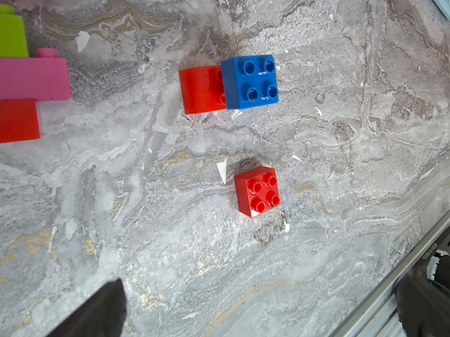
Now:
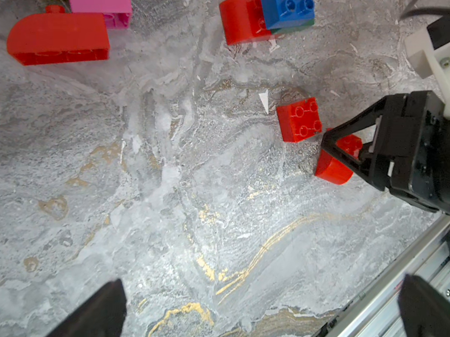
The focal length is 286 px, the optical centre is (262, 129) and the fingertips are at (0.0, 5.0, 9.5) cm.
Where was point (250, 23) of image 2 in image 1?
[211, 94]
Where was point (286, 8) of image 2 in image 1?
[247, 96]
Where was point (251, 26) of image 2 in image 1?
[212, 97]
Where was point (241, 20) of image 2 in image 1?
[201, 92]
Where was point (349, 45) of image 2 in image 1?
[314, 109]
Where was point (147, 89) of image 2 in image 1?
[88, 166]
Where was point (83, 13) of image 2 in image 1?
[6, 100]
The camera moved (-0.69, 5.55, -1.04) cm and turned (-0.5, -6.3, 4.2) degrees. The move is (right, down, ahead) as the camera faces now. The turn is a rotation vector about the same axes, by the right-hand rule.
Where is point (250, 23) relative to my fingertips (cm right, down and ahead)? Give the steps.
Same point in image 1: (211, 94)
Lens distortion: small
Corrected for the turn = (211, 94) rotated by (0.5, 6.3, -4.2) degrees = (240, 95)
Parallax in y = 95 - 23 = 72 px
Pixels from centre = 95 - 129 = -34 px
Depth = (focal length * move down - pixels from centre * move ahead) / parallax = (286 * 5.55 - (-34) * (-1.04)) / 72 = (1587.3 - 35.36) / 72 = 1551.94 / 72 = 21.6 cm
Right of the camera ~ -0.9 cm
Down from the camera ~ -7.5 cm
From the fingertips = (right, down, depth) - fingertips = (-0.9, -7.5, 21.6) - (0.0, 5.0, 9.5) = (-0.9, -12.5, 12.1) cm
Is that point where the fingertips would close? no
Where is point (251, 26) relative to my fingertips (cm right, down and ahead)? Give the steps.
Same point in image 1: (212, 97)
Lens distortion: small
Corrected for the turn = (212, 97) rotated by (0.5, 6.3, -4.2) degrees = (242, 97)
Parallax in y = 97 - 26 = 71 px
Pixels from centre = 97 - 129 = -32 px
Depth = (focal length * move down - pixels from centre * move ahead) / parallax = (286 * 5.55 - (-32) * (-1.04)) / 71 = (1587.3 - 33.28) / 71 = 1554.02 / 71 = 21.9 cm
Right of the camera ~ -0.8 cm
Down from the camera ~ -7.5 cm
From the fingertips = (right, down, depth) - fingertips = (-0.8, -7.5, 21.9) - (0.0, 5.0, 9.5) = (-0.8, -12.5, 12.4) cm
Is that point where the fingertips would close? no
